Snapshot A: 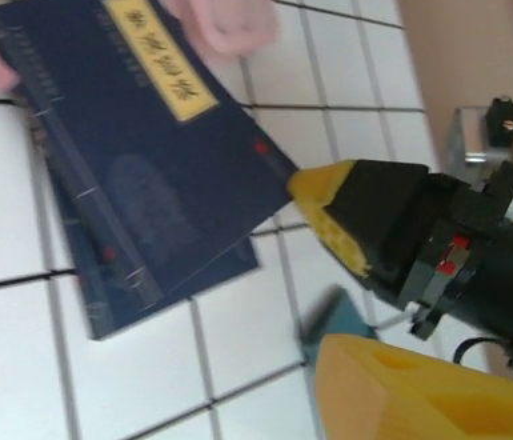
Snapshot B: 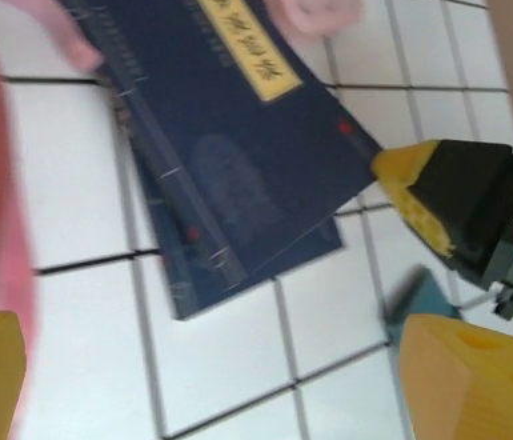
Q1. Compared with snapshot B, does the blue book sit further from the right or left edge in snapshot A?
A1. right

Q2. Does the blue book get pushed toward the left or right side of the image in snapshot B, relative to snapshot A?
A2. right

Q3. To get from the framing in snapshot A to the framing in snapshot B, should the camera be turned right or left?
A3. left

